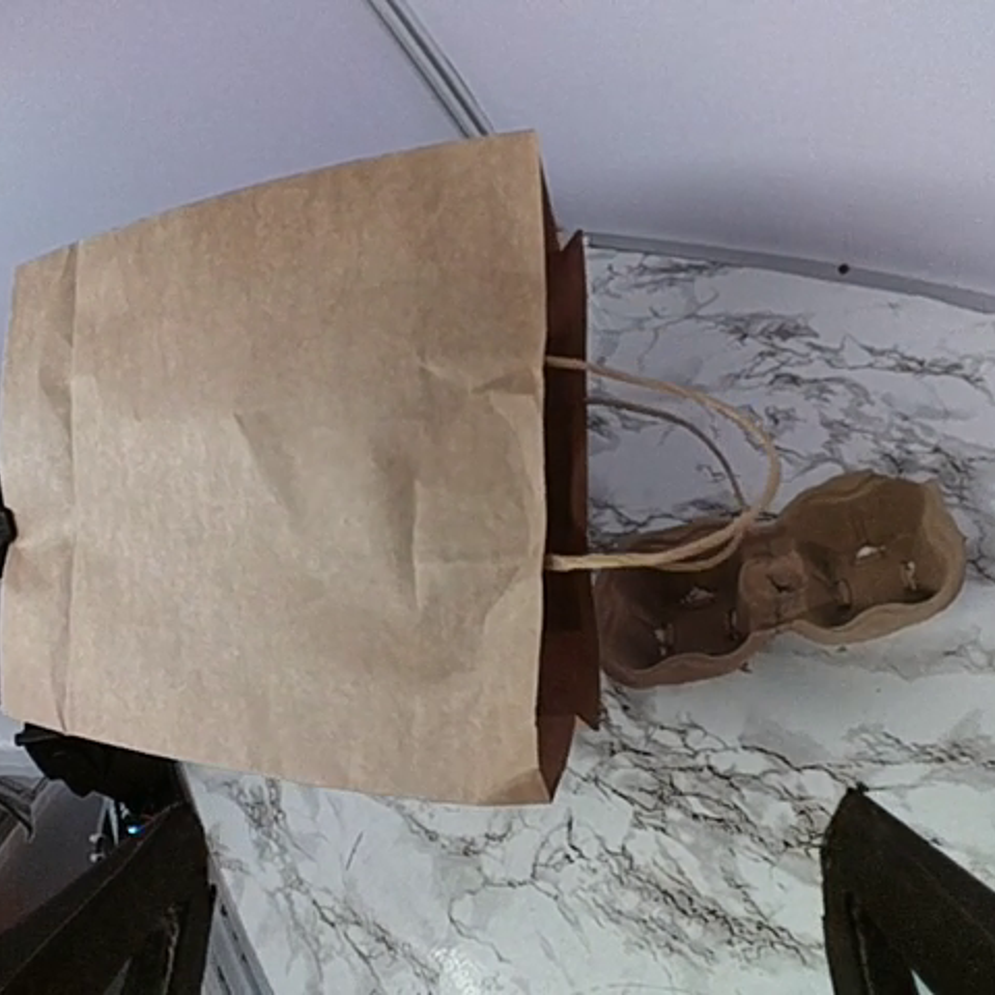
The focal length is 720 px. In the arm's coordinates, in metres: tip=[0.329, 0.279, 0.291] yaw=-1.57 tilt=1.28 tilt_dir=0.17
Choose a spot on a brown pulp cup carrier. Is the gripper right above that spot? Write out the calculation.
Brown pulp cup carrier: pixel (861, 560)
Where the gripper would land: (811, 965)
Gap right in the picture ≈ 0.079 m
Gap up in the picture ≈ 0.213 m
Picture right, in the arm's axes = (cos(yaw), sin(yaw)) = (cos(-1.57), sin(-1.57)) = (0.001, -1.000)
Picture up, in the arm's axes = (-sin(yaw), cos(yaw)) = (1.000, 0.001)
Move = gap right × picture right + gap up × picture up = 0.079 × (0.001, -1.000) + 0.213 × (1.000, 0.001) = (0.213, -0.079) m
Goal = tip + move = (0.329, 0.279) + (0.213, -0.079) = (0.542, 0.200) m
Length of the move = √(0.213² + (-0.079)²) = 0.227 m
Lined up (within 0.02 m)? 0.227 ≥ 0.02, so no
